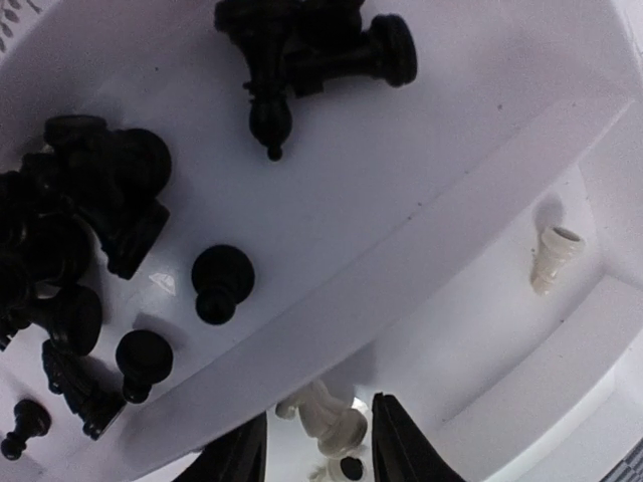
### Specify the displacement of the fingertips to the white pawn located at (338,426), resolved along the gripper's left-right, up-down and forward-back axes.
Right: 5 millimeters, down: 2 millimeters, back: 5 millimeters.

